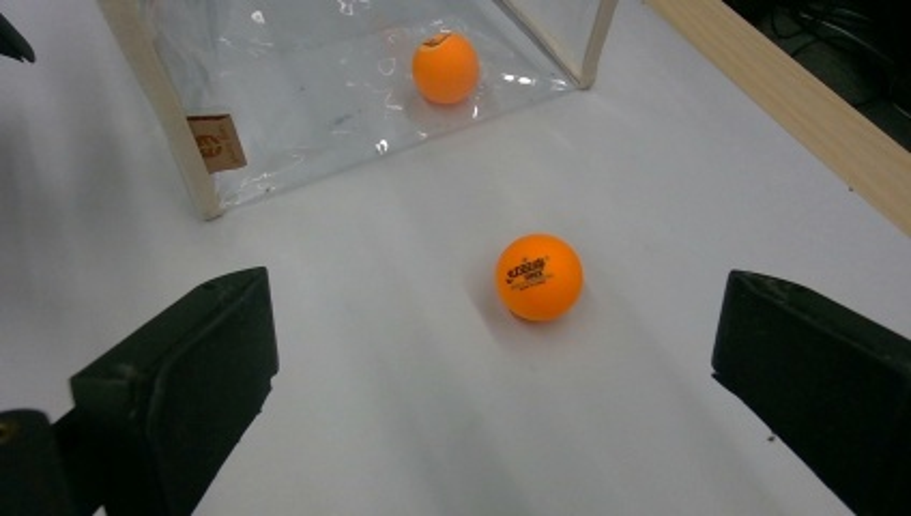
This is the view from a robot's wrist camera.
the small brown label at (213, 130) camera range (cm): 20.5
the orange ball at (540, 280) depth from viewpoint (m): 0.198
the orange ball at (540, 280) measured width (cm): 3.6
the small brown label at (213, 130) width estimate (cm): 1.7
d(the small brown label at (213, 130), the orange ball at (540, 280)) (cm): 15.7
